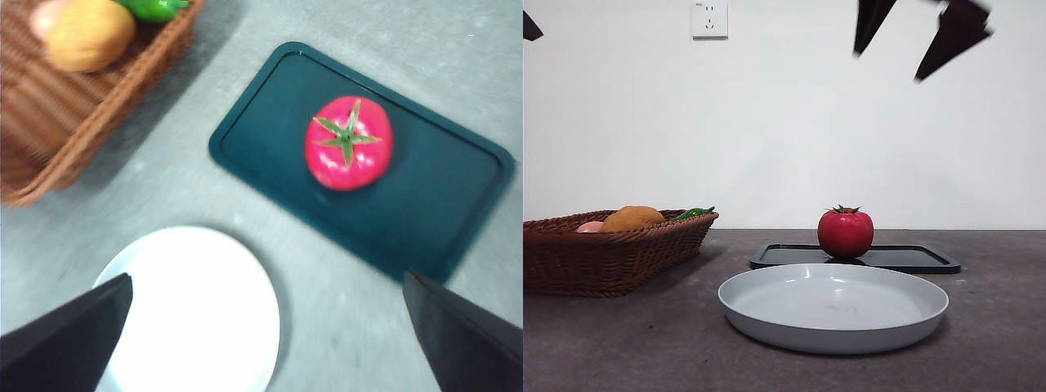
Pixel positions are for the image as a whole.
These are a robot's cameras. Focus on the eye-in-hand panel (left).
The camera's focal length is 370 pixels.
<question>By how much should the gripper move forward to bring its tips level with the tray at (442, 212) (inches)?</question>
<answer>about 8.1 in</answer>
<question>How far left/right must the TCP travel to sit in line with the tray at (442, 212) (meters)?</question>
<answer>right by 0.160 m</answer>
